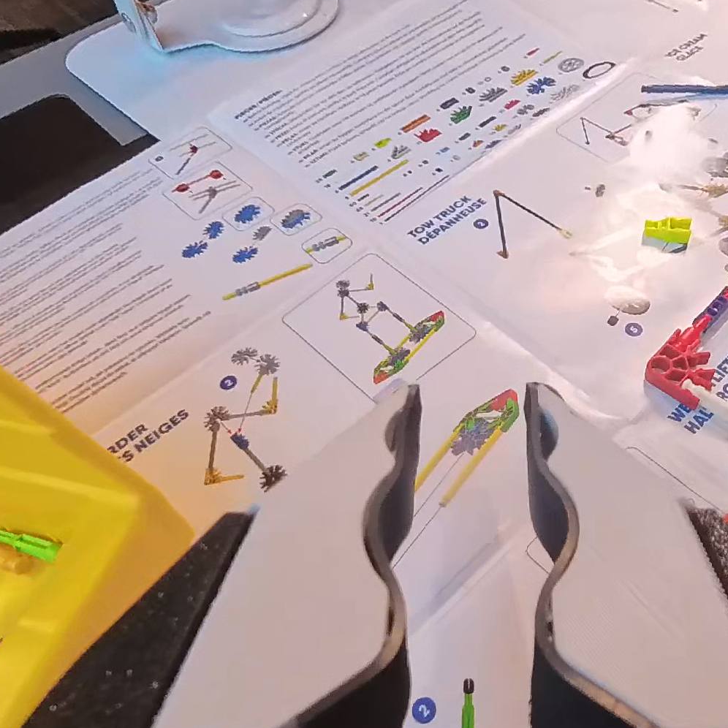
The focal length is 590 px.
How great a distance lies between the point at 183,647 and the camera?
74mm

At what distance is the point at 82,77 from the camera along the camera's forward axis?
426 millimetres

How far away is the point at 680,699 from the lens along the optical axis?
55 mm

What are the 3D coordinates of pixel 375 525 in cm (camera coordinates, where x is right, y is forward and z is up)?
(0.3, 9.2, -2.7)

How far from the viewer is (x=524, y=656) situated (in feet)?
0.505

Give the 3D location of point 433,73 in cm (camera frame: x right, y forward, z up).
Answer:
(4.6, 35.8, 15.7)

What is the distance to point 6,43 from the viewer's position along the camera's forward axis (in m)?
1.903

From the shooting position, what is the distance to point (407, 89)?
1.160 ft

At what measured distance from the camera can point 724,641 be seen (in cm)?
6.1

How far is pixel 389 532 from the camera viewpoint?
3.86 inches

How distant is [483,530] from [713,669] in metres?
0.126

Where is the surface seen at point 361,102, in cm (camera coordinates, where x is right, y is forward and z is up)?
(0.7, 35.4, 13.6)

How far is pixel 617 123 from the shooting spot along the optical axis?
0.298m
